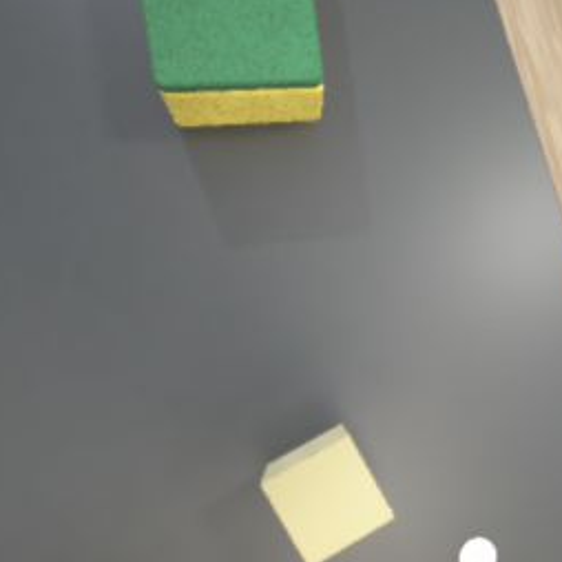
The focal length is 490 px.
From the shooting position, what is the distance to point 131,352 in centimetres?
23.9

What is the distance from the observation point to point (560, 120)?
1.12m

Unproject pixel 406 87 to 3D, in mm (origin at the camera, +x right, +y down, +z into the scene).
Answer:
(65, -90, 255)

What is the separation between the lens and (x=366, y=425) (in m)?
0.23

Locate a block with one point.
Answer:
[326,496]

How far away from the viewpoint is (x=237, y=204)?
0.25 meters

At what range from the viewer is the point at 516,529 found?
212 mm

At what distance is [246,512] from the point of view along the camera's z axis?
0.731ft

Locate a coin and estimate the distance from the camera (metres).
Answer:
(476, 556), 0.209 metres

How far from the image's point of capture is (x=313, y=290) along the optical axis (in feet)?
0.79

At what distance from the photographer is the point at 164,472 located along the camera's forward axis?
0.23 metres
